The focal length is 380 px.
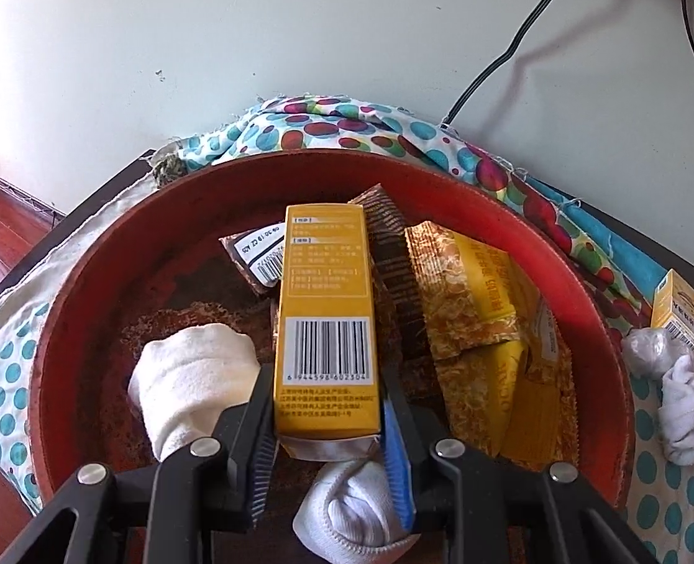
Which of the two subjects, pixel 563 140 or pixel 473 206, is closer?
pixel 473 206

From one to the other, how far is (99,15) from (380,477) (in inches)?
27.59

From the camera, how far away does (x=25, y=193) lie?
94.0 centimetres

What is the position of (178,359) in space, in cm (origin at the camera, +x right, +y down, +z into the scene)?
(-7.0, 3.3, 14.6)

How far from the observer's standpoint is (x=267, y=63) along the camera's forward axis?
1.318 ft

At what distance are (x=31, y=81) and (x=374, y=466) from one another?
99.8 centimetres

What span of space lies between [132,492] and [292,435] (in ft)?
0.158

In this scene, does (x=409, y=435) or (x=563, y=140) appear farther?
(x=563, y=140)

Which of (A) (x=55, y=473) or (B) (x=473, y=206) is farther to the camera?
(B) (x=473, y=206)

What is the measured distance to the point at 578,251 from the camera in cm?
28.4

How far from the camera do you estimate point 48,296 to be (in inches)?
14.07

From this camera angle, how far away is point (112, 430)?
0.157 metres

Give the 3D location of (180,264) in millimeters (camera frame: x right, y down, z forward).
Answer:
(-108, -11, 232)

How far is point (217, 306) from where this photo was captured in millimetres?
218

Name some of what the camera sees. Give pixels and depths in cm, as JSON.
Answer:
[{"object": "round red worn tray", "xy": [95, 315], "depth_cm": 18.3}, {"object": "tall yellow cardboard box", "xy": [326, 322], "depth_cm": 12.0}]

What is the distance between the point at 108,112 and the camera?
1.800 feet

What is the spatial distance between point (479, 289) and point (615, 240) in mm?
255

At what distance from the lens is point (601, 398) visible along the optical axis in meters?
0.186
